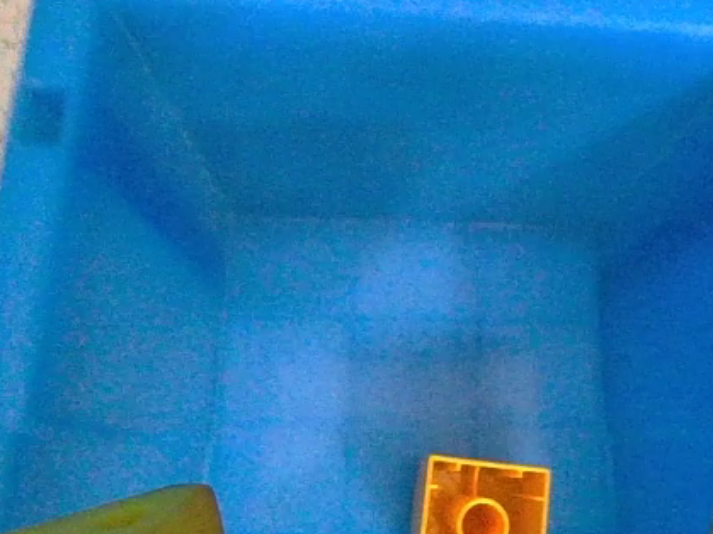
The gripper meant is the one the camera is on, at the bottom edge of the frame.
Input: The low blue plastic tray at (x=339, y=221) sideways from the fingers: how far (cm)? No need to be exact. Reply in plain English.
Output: Taken left-right from the claw, the low blue plastic tray at (x=339, y=221) is located 4 centimeters left.
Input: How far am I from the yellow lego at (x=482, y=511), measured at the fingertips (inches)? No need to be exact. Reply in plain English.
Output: The Euclidean distance from the gripper fingertips to the yellow lego at (x=482, y=511) is 3 inches.
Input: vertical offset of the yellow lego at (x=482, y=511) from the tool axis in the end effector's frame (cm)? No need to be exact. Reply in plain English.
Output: For the arm to point straight at the yellow lego at (x=482, y=511), its up/down shift in the end effector's frame is 6 centimeters down.
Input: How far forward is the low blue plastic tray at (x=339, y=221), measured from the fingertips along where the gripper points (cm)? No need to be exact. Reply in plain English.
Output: Counting only the direction the gripper points, the low blue plastic tray at (x=339, y=221) is ahead of the jaw tips by 14 centimeters.
